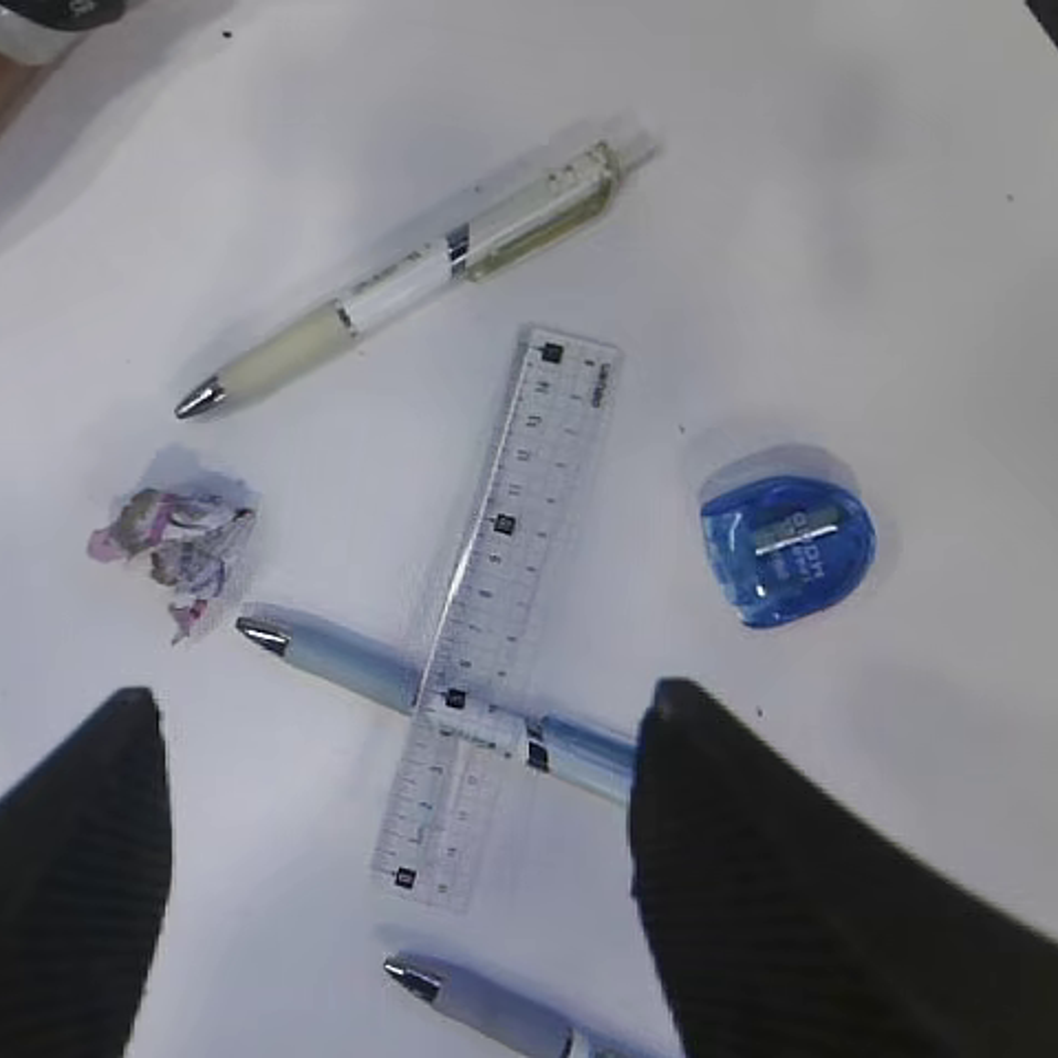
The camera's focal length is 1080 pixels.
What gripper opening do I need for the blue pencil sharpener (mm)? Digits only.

42

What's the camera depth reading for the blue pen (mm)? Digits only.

302

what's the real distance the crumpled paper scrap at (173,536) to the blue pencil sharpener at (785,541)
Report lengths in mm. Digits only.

162

